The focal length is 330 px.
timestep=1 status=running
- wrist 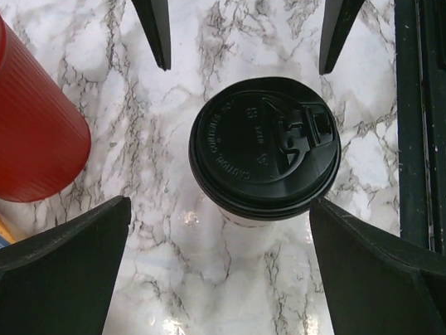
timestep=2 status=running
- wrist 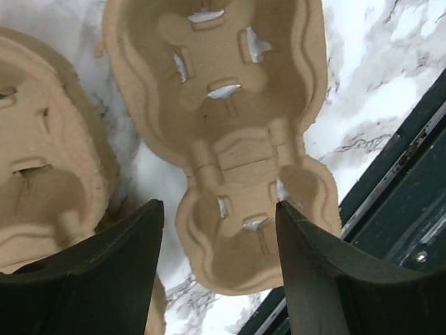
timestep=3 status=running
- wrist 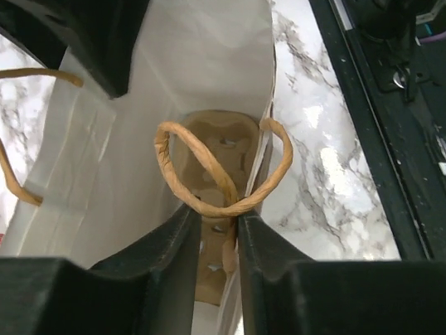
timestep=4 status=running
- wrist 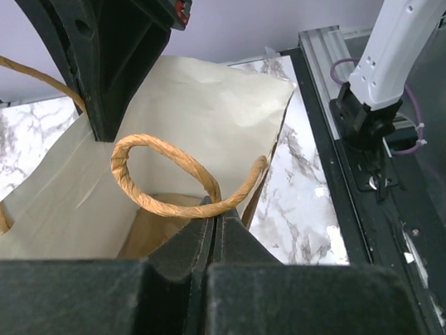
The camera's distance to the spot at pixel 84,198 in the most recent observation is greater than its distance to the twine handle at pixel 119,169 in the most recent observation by 8.8 cm.
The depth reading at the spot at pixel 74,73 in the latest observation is 17.4 cm.
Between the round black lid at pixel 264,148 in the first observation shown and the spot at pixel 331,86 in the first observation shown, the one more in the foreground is the round black lid at pixel 264,148 in the first observation shown.
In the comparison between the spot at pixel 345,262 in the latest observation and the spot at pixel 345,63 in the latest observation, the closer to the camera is the spot at pixel 345,262 in the latest observation.
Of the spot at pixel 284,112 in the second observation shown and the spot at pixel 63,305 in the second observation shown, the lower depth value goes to the spot at pixel 63,305 in the second observation shown.
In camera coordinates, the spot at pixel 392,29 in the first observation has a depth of 36.4 cm.
